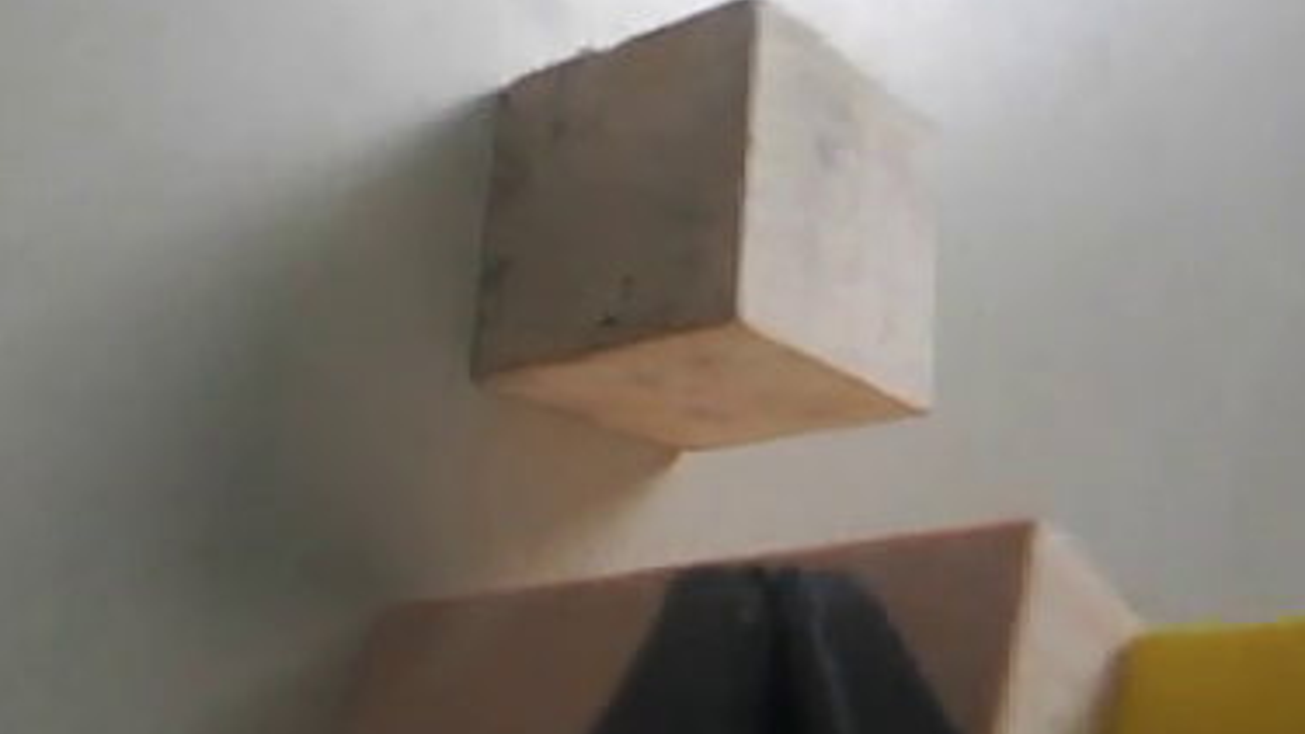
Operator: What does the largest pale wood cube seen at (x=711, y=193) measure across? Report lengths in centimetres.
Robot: 5.4 cm
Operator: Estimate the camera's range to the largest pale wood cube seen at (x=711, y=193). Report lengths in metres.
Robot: 0.186 m
